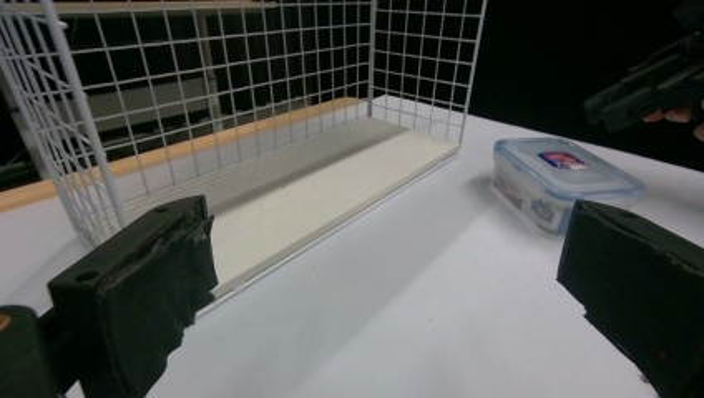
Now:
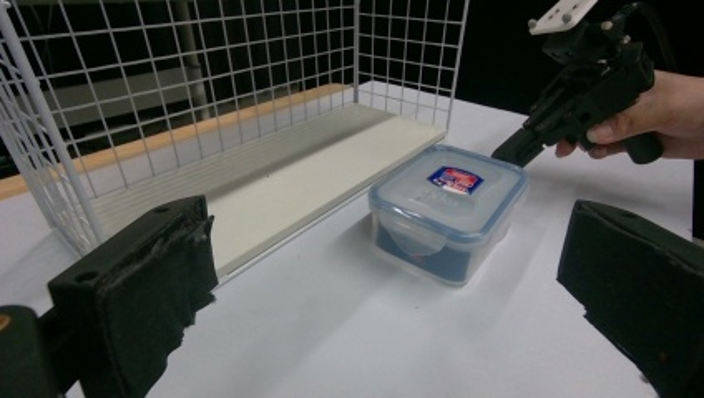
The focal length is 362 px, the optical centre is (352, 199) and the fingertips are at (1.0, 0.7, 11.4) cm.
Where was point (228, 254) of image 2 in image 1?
[245, 262]
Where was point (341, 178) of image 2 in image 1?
[355, 190]
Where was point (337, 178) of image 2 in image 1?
[352, 190]
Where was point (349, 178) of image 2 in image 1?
[362, 190]
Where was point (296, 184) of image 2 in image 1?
[311, 196]
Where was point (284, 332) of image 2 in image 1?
[298, 339]
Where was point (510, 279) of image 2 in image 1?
[524, 290]
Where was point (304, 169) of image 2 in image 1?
[319, 181]
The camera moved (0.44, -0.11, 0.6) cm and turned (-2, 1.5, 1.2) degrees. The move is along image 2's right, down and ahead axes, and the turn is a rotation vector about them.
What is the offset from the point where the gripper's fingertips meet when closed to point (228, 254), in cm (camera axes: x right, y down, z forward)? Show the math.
Same point in image 1: (245, 262)
Lens distortion: small
With the camera's turn undone = (245, 262) rotated by (2, -1.5, -1.2) degrees = (236, 252)
Disparity in x = 236 - 228 = 8 px, too small to triangulate
Depth by eye ~ 26.0 cm
Right of the camera = (x - centre x) * depth / focal length = (228 - 352) * 26.0 / 362 = -8.9 cm
Down from the camera = (y - centre y) * depth / focal length = (254 - 199) * 26.0 / 362 = 4.0 cm
From the fingertips = (right, down, depth) - fingertips = (-8.9, 4.0, 26.0) - (1.0, 0.7, 11.4) = (-9.9, 3.3, 14.6) cm
If I closed now, would that point be between the fingertips? no
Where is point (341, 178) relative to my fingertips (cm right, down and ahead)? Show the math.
Same point in image 1: (355, 190)
Lens distortion: small
With the camera's turn undone = (355, 190) rotated by (2, -1.5, -1.2) degrees = (345, 177)
Disparity in x = 345 - 341 = 4 px, too small to triangulate
Depth by eye ~ 35.5 cm
Right of the camera = (x - centre x) * depth / focal length = (341 - 352) * 35.5 / 362 = -1.1 cm
Down from the camera = (y - centre y) * depth / focal length = (178 - 199) * 35.5 / 362 = -2.1 cm
From the fingertips = (right, down, depth) - fingertips = (-1.1, -2.1, 35.5) - (1.0, 0.7, 11.4) = (-2.1, -2.8, 24.1) cm
If I closed now, would that point be between the fingertips? no
